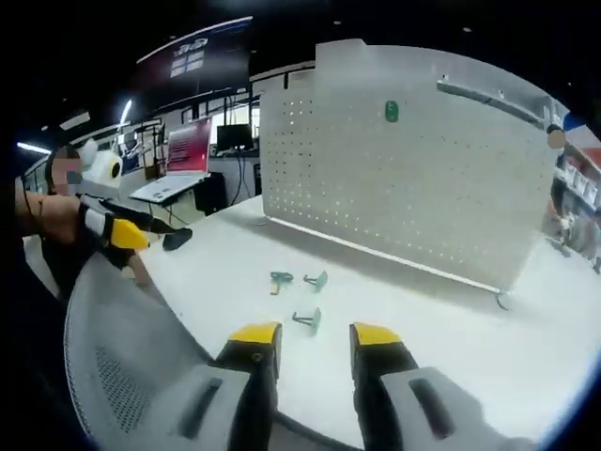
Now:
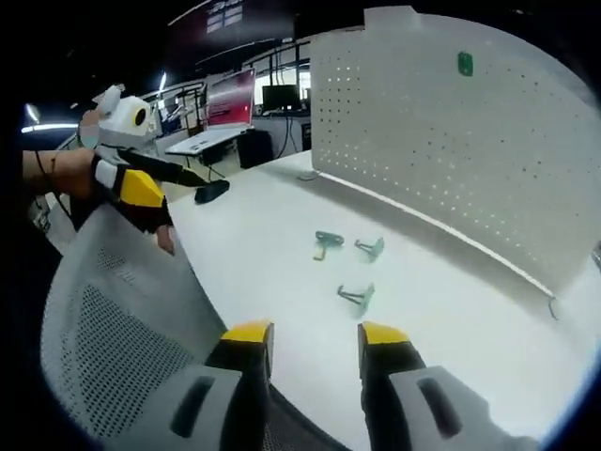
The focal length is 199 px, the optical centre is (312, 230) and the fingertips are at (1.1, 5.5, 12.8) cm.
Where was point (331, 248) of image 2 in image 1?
[284, 284]
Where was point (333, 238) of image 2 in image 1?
[285, 276]
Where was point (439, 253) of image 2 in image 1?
[378, 277]
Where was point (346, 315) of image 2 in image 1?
[301, 335]
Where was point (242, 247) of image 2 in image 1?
[210, 288]
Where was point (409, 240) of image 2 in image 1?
[351, 270]
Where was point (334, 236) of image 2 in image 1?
[285, 274]
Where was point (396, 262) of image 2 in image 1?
[339, 289]
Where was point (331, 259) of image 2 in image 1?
[284, 293]
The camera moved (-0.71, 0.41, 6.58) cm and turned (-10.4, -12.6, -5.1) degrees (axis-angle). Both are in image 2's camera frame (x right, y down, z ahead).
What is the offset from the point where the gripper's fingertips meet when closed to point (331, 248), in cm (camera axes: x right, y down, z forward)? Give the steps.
Same point in image 1: (284, 284)
Lens distortion: small
With the camera's turn undone = (284, 284) rotated by (10.4, 12.6, 5.1) degrees = (325, 246)
Disparity in x = 325 - 331 = -6 px, too small to triangulate
Depth ≈ 29.9 cm
Right of the camera = (x - centre x) × depth / focal length = (331 - 312) × 29.9 / 199 = 2.9 cm
Down from the camera = (y - centre y) × depth / focal length = (248 - 230) × 29.9 / 199 = 2.7 cm
Offset = (right, down, depth) - fingertips = (2.9, 2.7, 29.9) - (1.1, 5.5, 12.8) = (1.8, -2.8, 17.1) cm
Between the fingers? no
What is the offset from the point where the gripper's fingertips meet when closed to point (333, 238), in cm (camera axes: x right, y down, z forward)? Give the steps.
Same point in image 1: (285, 276)
Lens distortion: small
With the camera's turn undone = (285, 276) rotated by (10.4, 12.6, 5.1) degrees = (327, 238)
Disparity in x = 327 - 333 = -6 px, too small to triangulate
Depth ≈ 30.0 cm
Right of the camera = (x - centre x) × depth / focal length = (333 - 312) × 30.0 / 199 = 3.2 cm
Down from the camera = (y - centre y) × depth / focal length = (238 - 230) × 30.0 / 199 = 1.2 cm
Offset = (right, down, depth) - fingertips = (3.2, 1.2, 30.0) - (1.1, 5.5, 12.8) = (2.1, -4.3, 17.2) cm
Between the fingers? no
